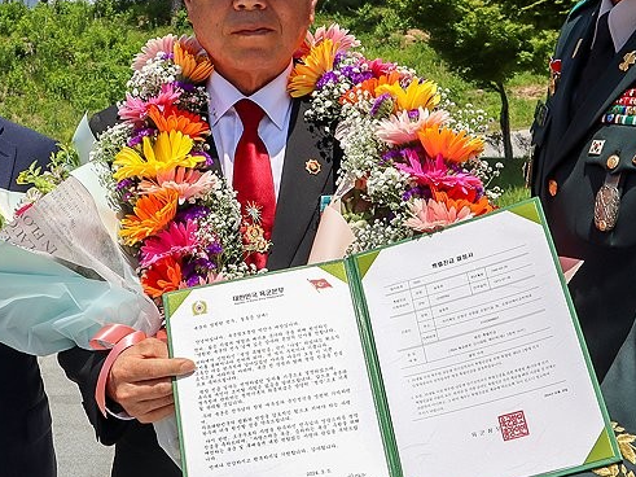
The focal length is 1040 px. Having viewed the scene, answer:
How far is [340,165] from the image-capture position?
241cm

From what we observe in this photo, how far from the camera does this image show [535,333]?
1823mm

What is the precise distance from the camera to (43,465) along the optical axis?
2.51 metres

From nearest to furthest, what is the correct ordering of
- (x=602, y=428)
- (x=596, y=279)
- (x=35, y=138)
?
(x=602, y=428), (x=596, y=279), (x=35, y=138)

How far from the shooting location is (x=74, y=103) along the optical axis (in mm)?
21338

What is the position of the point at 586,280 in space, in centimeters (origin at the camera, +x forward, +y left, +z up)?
(215, -51, -8)

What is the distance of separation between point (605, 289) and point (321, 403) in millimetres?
605

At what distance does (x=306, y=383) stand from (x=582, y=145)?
78cm

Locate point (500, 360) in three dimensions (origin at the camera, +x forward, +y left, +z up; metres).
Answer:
(1.83, -0.29, -0.20)

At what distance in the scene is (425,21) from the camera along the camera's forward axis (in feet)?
58.9

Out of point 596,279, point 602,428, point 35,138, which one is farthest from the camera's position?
point 35,138

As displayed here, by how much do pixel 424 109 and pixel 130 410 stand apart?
95 centimetres

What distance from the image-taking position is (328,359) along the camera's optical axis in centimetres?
192

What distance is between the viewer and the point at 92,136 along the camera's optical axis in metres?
2.56

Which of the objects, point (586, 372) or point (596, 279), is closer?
point (586, 372)

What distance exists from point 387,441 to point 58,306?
2.32 feet

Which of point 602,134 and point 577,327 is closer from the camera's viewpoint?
point 577,327

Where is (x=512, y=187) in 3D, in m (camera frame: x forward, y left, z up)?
(15.98, -2.80, 0.78)

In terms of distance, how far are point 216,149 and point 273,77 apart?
0.73ft

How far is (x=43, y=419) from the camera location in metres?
2.54

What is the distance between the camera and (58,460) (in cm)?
539

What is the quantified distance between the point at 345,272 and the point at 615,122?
0.62m

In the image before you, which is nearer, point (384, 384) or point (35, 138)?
point (384, 384)
